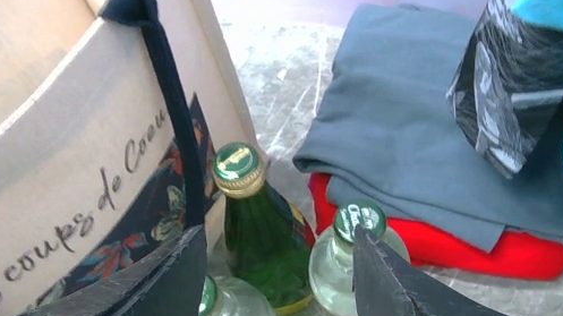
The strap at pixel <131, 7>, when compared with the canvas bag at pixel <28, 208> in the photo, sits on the right.
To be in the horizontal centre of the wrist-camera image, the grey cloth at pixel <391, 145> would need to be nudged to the left.
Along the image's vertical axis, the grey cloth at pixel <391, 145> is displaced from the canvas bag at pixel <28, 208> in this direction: up.
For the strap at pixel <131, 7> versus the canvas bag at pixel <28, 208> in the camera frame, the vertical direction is up.
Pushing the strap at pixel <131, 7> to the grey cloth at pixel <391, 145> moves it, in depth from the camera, farther
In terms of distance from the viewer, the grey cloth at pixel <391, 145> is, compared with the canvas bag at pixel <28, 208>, farther.
